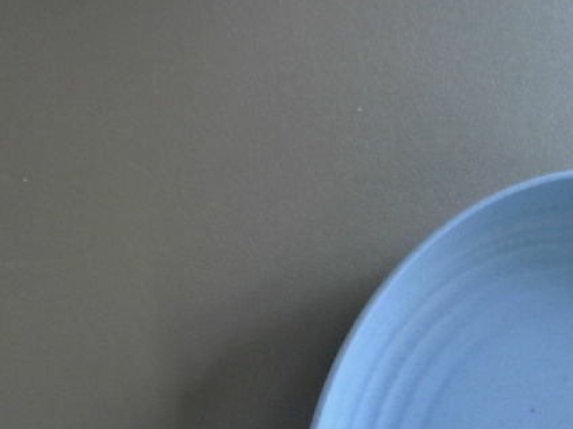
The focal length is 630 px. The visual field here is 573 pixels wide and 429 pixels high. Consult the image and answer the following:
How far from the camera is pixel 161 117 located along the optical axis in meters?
0.213

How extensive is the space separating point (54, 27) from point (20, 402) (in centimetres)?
12.2

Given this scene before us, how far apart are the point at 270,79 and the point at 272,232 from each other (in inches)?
2.18

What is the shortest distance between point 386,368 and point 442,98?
10.6 cm

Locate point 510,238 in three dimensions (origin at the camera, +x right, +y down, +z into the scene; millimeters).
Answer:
(74, 8, 216)

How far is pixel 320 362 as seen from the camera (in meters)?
0.212

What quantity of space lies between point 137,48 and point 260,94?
1.80 inches

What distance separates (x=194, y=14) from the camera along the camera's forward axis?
223mm

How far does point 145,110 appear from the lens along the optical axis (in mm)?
211

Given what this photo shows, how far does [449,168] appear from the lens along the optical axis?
0.784ft

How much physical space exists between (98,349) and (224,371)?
41 mm

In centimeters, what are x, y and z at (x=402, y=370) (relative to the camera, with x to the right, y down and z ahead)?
(3.7, 4.9, 20.3)

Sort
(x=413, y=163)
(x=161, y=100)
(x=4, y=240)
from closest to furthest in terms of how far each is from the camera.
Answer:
(x=4, y=240) → (x=161, y=100) → (x=413, y=163)

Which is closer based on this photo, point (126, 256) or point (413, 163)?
point (126, 256)

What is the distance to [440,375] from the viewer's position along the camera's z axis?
210 mm

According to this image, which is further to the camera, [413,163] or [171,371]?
[413,163]

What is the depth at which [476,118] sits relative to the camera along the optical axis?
0.246 metres

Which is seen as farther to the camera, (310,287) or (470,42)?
(470,42)

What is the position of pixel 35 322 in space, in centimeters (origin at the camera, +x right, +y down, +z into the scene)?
(-7.8, 3.4, 19.0)

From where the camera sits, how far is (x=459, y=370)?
0.701ft

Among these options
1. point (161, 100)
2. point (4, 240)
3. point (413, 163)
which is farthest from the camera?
point (413, 163)

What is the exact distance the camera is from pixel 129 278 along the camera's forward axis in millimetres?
200
